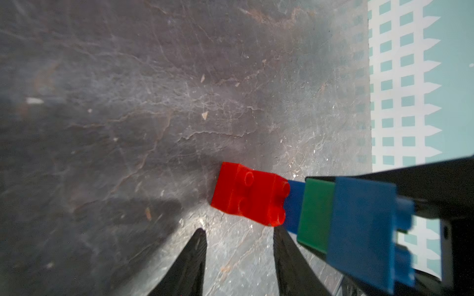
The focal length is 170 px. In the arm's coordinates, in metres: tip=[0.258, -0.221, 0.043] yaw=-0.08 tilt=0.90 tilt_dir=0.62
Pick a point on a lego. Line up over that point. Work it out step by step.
Lego: pixel (250, 195)
Where the gripper would land: (207, 222)
Gap right in the picture ≈ 0.021 m
Gap up in the picture ≈ 0.018 m
Picture right, in the arm's axes = (cos(yaw), sin(yaw)) = (cos(-0.08), sin(-0.08)) = (0.997, -0.080)
Picture up, in the arm's axes = (-sin(yaw), cos(yaw)) = (0.080, 0.997)
Move = gap right * picture right + gap up * picture up = 0.021 * (0.997, -0.080) + 0.018 * (0.080, 0.997) = (0.022, 0.016) m
New position = tip + move = (0.258, -0.221) + (0.022, 0.016) = (0.280, -0.205) m
Distance to move = sqrt(0.022^2 + 0.016^2) = 0.027 m
Lined up to begin with (within 0.02 m)? 0.027 >= 0.02, so no
